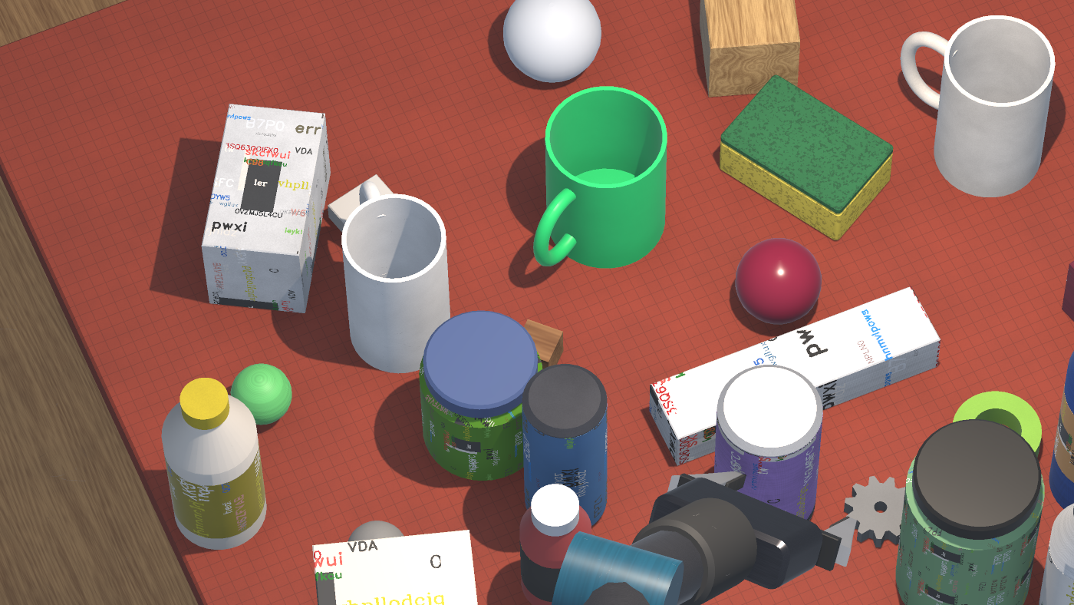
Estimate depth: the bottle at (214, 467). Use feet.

9.4

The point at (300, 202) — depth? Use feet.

9.8

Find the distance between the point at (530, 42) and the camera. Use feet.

10.1

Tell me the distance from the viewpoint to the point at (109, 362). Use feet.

9.9

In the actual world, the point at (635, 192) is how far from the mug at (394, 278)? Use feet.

0.6

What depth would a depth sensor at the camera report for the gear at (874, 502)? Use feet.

9.7

